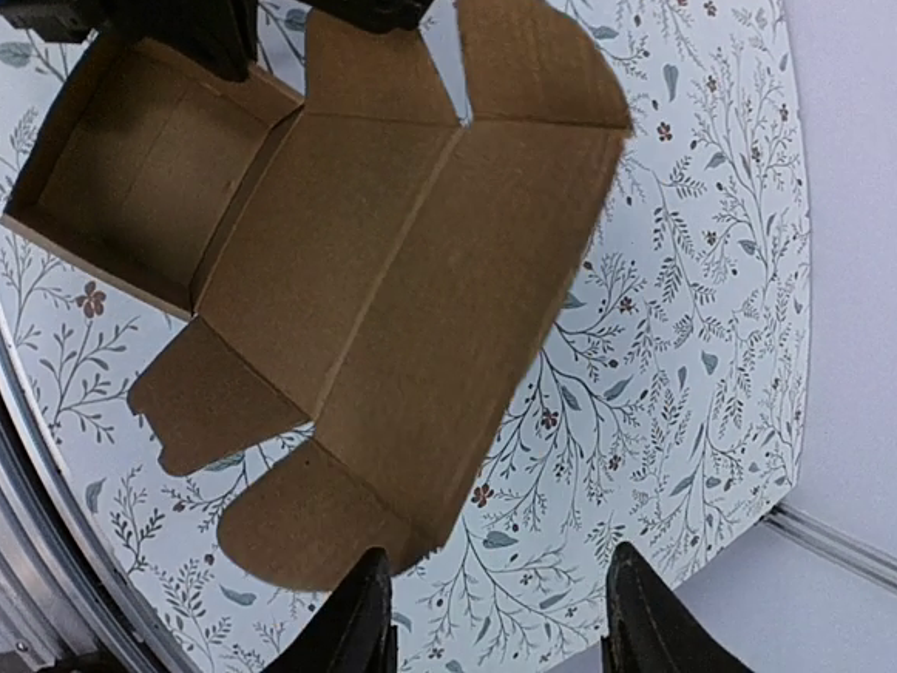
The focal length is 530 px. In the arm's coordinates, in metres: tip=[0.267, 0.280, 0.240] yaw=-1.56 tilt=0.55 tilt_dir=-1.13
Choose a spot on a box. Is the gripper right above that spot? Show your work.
Box: at (368, 257)
Going straight down, the gripper lands at: (437, 502)
Error right in the image: about 0.006 m (measured parallel to the ground, though from here the point appears left of the landing spot)
Error up in the image: about 0.051 m
Image right, in the arm's axes = (cos(yaw), sin(yaw)) = (cos(-1.56), sin(-1.56)) = (0.011, -1.000)
Image up, in the arm's axes = (-sin(yaw), cos(yaw)) = (1.000, 0.011)
Move = error right * image right + error up * image up = 0.006 * (0.011, -1.000) + 0.051 * (1.000, 0.011) = (0.051, -0.005) m
New position = tip + move = (0.267, 0.280) + (0.051, -0.005) = (0.318, 0.275) m
Distance to move = sqrt(0.051^2 + (-0.005)^2) = 0.051 m
Lined up (within 0.02 m)? 0.051 >= 0.02, so no
